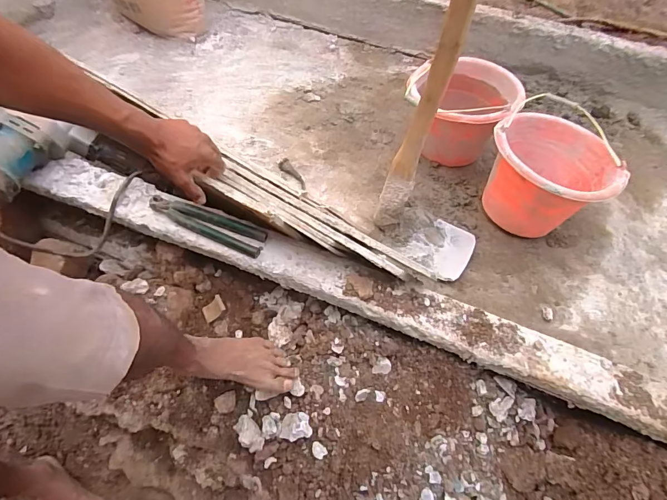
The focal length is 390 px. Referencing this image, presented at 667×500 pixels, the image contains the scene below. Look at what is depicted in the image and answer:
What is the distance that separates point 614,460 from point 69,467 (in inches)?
43.88

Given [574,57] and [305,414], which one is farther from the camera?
[574,57]

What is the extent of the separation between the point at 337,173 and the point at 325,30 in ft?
2.317

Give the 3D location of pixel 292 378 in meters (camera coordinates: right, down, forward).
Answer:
(-0.073, 0.229, 0.699)

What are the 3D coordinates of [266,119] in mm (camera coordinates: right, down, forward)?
(-202, -394, 1191)

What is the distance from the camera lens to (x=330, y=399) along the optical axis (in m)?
0.687

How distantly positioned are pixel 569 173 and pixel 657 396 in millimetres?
539

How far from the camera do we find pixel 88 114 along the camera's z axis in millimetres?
443

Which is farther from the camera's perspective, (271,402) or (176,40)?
(176,40)

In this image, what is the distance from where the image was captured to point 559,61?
125.3 centimetres

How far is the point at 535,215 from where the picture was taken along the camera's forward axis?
0.888m

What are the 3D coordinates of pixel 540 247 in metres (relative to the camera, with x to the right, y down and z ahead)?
(0.504, -0.006, 0.957)

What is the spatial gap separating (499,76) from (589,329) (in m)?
0.689

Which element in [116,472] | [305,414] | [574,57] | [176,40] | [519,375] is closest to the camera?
[519,375]

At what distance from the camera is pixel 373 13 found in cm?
135.5

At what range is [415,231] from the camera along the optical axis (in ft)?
3.091

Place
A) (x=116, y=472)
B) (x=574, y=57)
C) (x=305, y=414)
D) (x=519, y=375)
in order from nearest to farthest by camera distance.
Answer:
(x=519, y=375)
(x=305, y=414)
(x=116, y=472)
(x=574, y=57)

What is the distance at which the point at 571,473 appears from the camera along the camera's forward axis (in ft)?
2.047

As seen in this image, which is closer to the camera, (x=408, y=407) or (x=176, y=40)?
(x=408, y=407)

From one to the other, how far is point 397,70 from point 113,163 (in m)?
0.976

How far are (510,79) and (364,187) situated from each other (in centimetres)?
49.3

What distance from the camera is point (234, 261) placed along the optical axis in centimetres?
68.2

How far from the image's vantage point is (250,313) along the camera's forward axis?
77.2 cm
